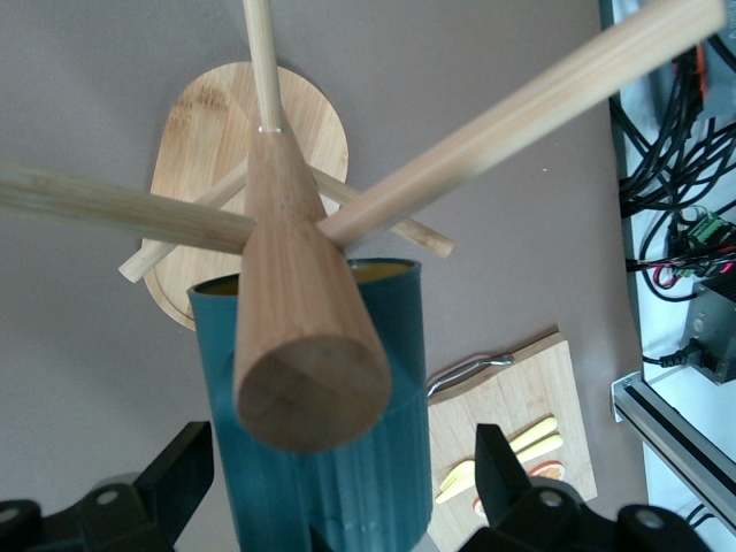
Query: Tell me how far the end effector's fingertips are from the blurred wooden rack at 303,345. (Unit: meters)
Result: 0.114m
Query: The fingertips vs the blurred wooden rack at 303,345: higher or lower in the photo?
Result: lower
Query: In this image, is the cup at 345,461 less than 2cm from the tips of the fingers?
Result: no
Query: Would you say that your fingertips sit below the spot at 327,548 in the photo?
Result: no
